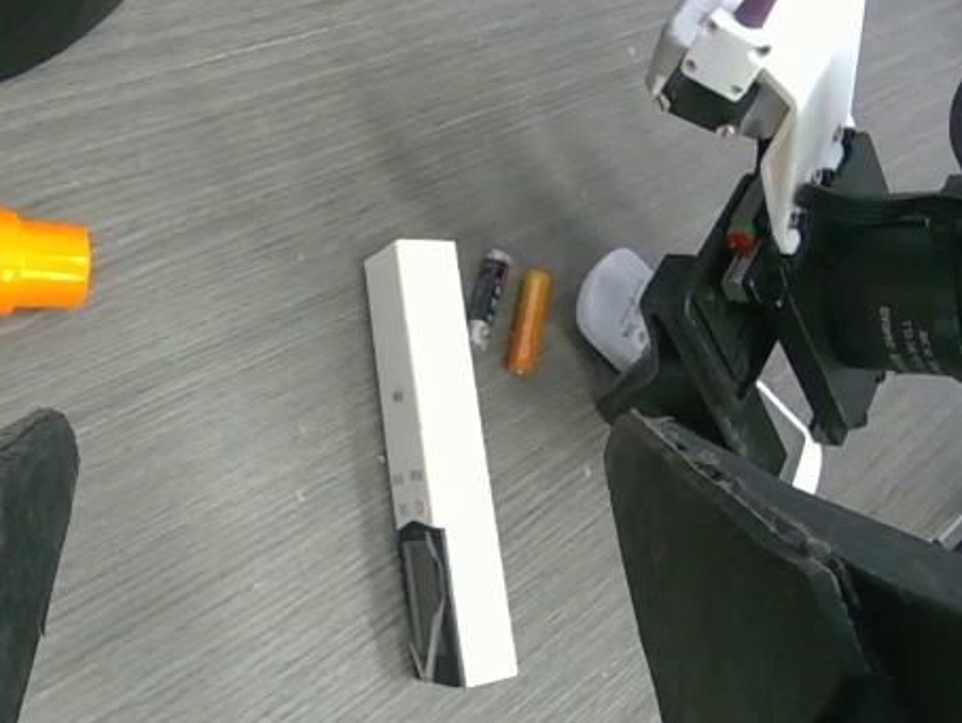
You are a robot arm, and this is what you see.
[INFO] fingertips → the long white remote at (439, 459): 163 millimeters.
